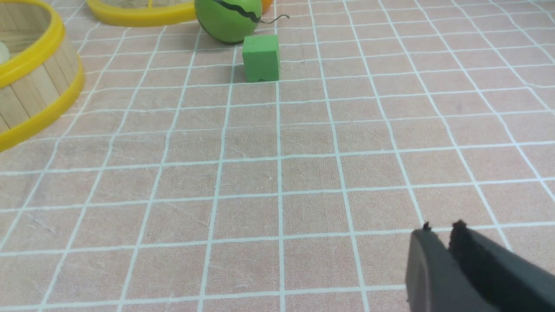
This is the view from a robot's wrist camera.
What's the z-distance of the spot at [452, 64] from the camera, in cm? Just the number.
42.8
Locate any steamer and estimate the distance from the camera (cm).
[34, 99], 36.0 centimetres
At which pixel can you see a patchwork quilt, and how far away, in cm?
No patchwork quilt in this image.
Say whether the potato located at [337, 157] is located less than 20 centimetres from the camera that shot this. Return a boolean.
Not in frame.
